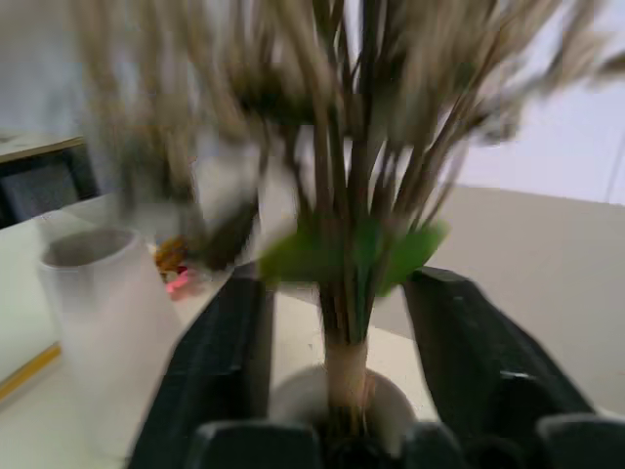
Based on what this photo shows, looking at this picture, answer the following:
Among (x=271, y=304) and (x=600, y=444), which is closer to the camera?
(x=600, y=444)

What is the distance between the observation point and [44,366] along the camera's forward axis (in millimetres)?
381

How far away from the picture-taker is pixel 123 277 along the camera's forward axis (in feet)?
0.755

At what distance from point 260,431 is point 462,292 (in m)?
0.051

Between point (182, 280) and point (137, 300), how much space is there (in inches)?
9.75

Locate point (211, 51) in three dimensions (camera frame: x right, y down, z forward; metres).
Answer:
(-0.020, -0.037, 0.078)

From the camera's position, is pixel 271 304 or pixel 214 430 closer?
pixel 214 430

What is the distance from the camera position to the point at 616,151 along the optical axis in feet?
1.658

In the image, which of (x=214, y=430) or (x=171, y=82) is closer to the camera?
(x=214, y=430)

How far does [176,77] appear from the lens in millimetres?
83

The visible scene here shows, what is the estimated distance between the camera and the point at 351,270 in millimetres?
86

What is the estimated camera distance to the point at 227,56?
0.078 metres

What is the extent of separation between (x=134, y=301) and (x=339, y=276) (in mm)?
190

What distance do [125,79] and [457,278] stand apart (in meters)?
0.092

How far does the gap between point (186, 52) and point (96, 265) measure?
0.598ft

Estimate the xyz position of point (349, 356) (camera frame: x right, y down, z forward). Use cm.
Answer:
(1.1, 3.1, 9.9)

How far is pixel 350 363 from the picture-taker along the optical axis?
100mm

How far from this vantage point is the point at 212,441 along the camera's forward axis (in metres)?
0.053

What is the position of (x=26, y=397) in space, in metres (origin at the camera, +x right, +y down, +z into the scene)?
(-0.257, 0.149, 0.349)

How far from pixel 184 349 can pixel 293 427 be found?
0.078 feet

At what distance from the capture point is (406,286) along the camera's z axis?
9.9 cm
